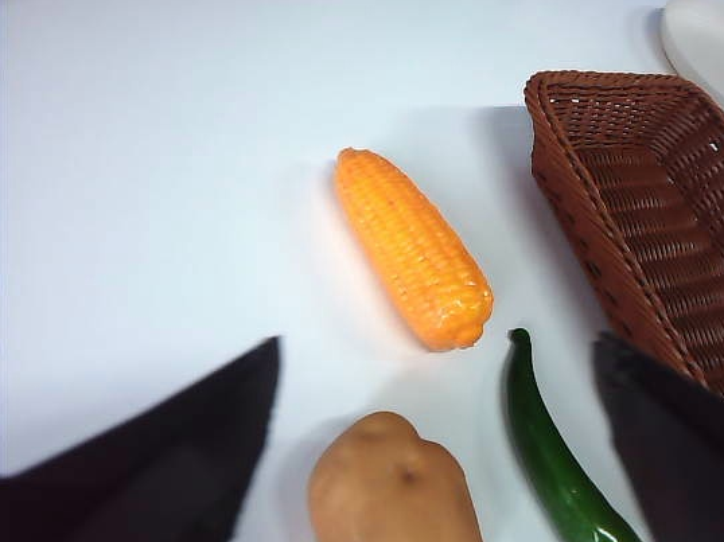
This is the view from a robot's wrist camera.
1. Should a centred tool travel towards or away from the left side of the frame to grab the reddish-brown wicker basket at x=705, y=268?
away from
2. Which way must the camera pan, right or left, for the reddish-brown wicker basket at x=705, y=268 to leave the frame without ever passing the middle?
left
